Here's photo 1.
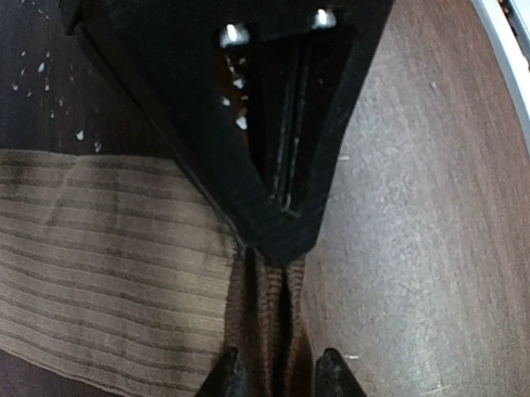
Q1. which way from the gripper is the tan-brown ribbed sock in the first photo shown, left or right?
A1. left

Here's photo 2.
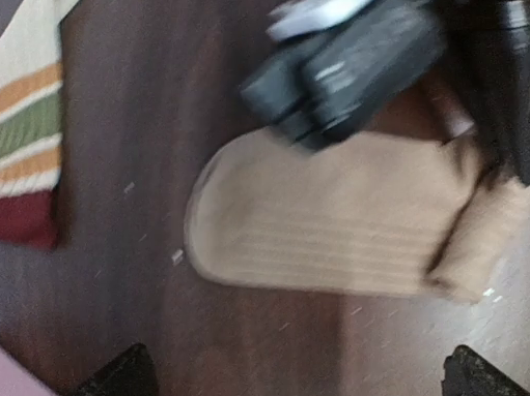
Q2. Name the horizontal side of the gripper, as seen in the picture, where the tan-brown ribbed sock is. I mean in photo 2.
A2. right

